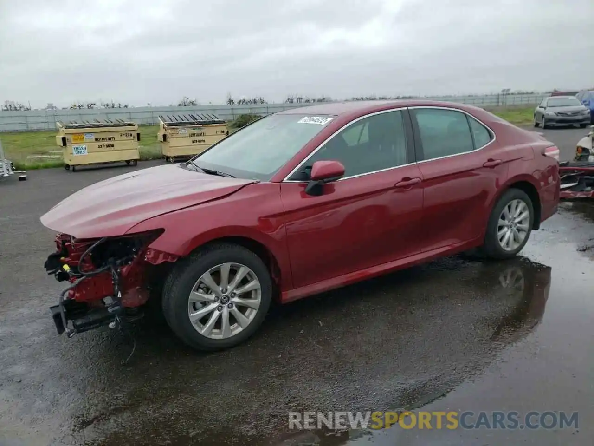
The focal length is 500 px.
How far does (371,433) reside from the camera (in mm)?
2740

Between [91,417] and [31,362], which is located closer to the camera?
[91,417]

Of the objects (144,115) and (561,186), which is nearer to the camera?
(561,186)

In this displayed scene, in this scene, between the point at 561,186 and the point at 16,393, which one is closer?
the point at 16,393

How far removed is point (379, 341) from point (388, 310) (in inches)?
21.7

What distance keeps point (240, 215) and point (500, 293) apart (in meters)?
2.55

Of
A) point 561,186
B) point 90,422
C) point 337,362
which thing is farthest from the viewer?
point 561,186

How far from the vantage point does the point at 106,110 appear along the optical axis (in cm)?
3177

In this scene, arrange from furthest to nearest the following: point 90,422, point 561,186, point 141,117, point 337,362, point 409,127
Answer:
point 141,117 > point 561,186 > point 409,127 > point 337,362 > point 90,422

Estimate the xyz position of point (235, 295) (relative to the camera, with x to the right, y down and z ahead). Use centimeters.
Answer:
(-44, 52, 359)

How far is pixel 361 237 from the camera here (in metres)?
4.08

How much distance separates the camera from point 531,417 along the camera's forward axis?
281cm

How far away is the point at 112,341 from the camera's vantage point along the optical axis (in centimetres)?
385

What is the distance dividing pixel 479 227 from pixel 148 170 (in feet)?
10.6

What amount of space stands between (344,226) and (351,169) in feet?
1.61

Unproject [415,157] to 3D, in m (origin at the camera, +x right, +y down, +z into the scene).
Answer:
(1.05, -0.58, 4.46)

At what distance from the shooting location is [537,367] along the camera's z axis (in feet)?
10.9

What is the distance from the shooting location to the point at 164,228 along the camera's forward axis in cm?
329

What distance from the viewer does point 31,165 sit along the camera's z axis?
1515 cm

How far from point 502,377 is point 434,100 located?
280 centimetres

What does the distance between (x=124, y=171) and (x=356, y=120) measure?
11.6m

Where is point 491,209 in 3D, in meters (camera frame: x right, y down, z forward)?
(1.92, -0.14, 4.95)

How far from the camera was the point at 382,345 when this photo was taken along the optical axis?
12.0 feet
